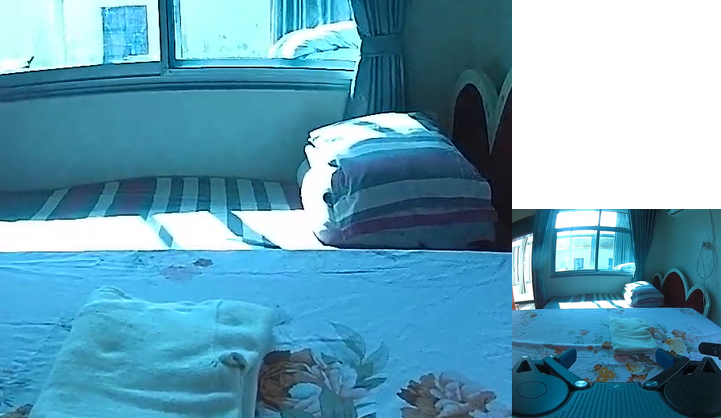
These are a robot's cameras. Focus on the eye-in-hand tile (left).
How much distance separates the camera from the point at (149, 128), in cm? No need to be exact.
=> 237 cm.
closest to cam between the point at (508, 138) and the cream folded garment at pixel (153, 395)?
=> The cream folded garment at pixel (153, 395).
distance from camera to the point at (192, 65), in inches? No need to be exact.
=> 94 in.
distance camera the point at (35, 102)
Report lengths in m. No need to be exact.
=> 2.28 m.
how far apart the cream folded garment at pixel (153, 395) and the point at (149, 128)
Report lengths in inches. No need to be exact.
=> 78 in.
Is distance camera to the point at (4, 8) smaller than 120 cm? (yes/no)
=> No.
